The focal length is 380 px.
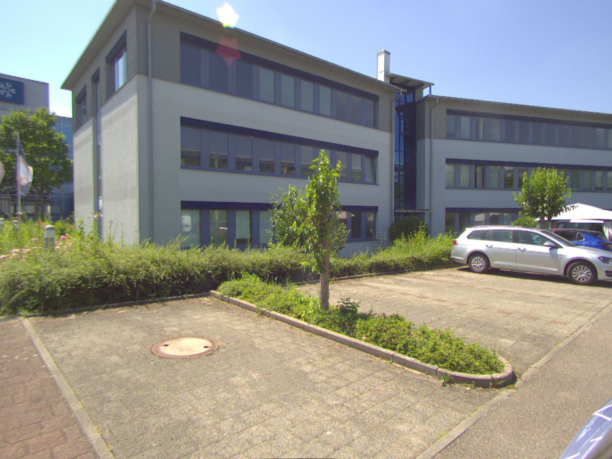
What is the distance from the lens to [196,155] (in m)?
15.5

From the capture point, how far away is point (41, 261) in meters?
6.24

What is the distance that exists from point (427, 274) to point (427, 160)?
622 inches

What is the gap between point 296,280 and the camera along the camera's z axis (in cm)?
876

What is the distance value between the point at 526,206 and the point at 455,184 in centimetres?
1271

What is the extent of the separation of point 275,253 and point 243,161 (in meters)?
9.37

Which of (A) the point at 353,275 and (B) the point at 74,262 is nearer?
(B) the point at 74,262

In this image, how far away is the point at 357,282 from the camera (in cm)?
919

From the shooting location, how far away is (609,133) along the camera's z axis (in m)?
29.7

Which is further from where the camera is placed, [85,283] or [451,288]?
[451,288]

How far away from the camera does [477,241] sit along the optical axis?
1204cm

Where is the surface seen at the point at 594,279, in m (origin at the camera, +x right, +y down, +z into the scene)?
(7.49, 1.24, 9.97)

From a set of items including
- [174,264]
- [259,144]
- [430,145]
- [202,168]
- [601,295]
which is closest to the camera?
[174,264]

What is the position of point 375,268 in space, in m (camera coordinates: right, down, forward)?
(1.99, 1.08, 10.90)

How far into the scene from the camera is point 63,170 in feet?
114

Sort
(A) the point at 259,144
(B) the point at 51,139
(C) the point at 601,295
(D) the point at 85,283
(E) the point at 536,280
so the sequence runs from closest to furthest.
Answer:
(D) the point at 85,283 → (C) the point at 601,295 → (E) the point at 536,280 → (A) the point at 259,144 → (B) the point at 51,139

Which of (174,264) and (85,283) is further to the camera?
(174,264)

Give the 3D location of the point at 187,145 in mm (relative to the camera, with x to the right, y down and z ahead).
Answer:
(-4806, -3254, 15247)

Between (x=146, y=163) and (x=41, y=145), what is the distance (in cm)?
2475

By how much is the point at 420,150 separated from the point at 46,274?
941 inches

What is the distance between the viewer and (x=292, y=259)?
8732 millimetres

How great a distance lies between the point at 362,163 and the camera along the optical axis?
2211 centimetres

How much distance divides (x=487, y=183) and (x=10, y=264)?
89.6ft
